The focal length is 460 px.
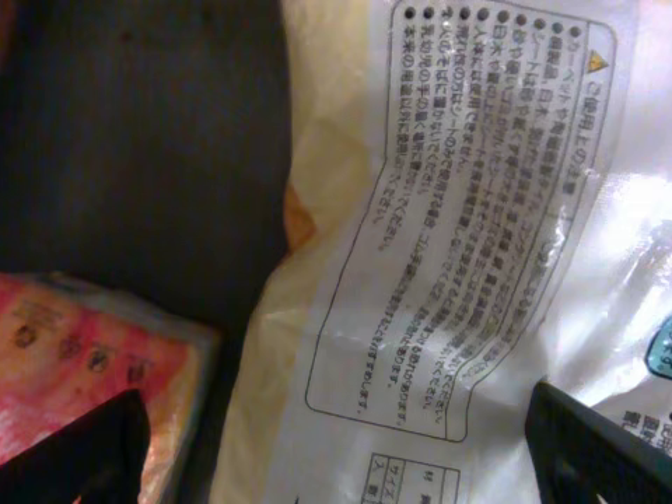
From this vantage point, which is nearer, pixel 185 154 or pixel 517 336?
pixel 517 336

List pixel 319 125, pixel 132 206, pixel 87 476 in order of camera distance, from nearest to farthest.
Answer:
1. pixel 87 476
2. pixel 319 125
3. pixel 132 206

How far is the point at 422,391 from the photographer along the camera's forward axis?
89 mm

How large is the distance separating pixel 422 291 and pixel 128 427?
0.063m

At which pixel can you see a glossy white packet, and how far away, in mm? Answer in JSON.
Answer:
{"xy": [452, 240], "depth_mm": 91}

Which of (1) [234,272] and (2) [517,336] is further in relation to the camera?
(1) [234,272]

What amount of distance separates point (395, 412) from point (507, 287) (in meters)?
0.033

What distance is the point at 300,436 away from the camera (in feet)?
0.295

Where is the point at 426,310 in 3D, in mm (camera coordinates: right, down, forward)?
(18, 12, 90)

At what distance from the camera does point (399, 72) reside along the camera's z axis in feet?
0.300

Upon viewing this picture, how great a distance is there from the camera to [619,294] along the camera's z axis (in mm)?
91

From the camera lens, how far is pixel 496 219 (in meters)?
0.092

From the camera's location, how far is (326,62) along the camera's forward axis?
9.4cm

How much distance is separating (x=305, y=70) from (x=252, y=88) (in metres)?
0.024

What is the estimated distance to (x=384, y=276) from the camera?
0.091 meters

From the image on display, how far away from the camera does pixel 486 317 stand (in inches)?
3.53

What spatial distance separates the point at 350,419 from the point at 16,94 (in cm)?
10.8

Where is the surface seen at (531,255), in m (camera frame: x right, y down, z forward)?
(0.039, 0.001, 0.090)
